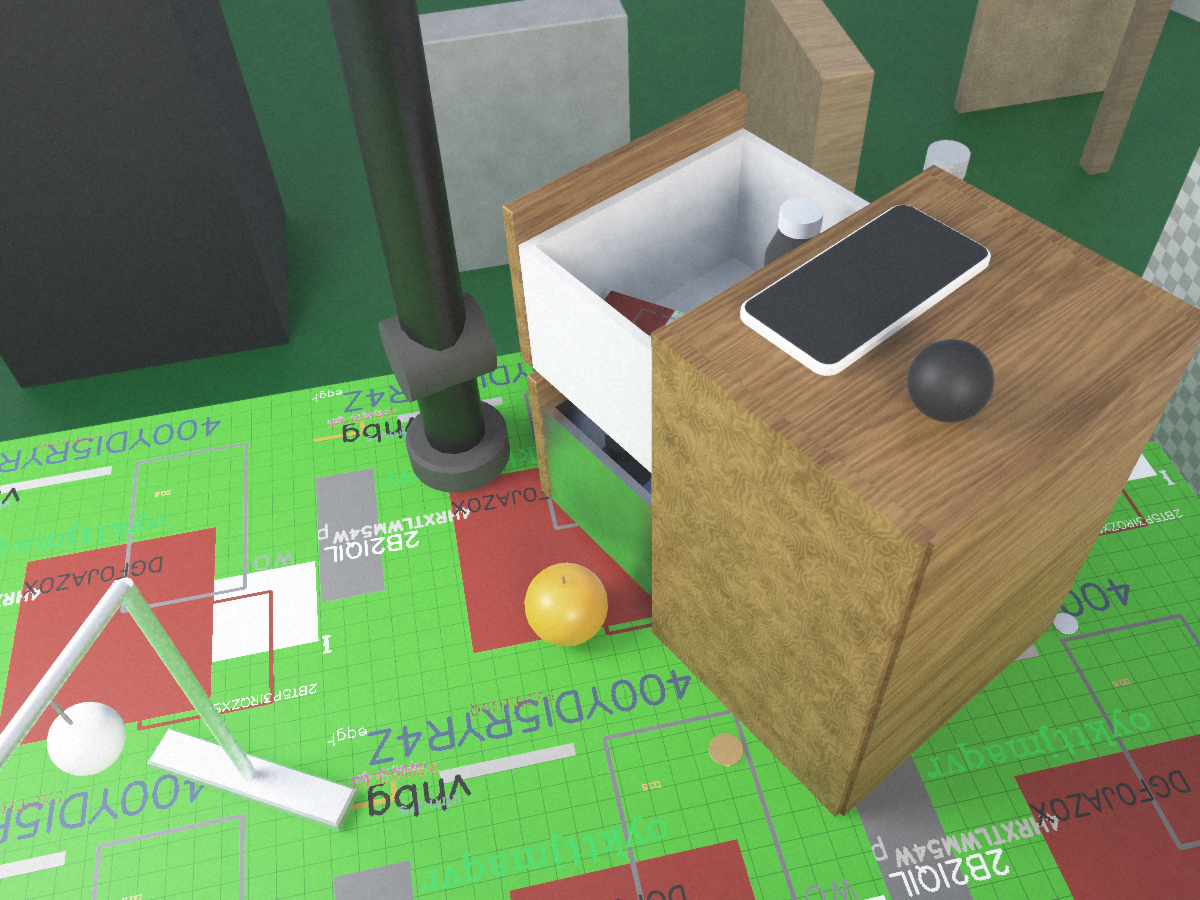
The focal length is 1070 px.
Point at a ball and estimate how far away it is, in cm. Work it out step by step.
Position in the image: (86, 739)
Endpoints: (86, 702), (86, 774)
Size in pixels = 774 - 702 = 72 px
True size ~ 3.8 cm
Distance from the camera = focal length * true size / size in pixels = 1070 * 3.8 / 72 = 56.5 cm
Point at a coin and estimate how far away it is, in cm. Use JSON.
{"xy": [1065, 623], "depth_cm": 85.8}
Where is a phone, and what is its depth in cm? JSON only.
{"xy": [864, 288], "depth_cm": 62.7}
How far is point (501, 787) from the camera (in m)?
0.79
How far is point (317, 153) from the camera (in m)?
2.75
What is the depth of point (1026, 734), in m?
0.80
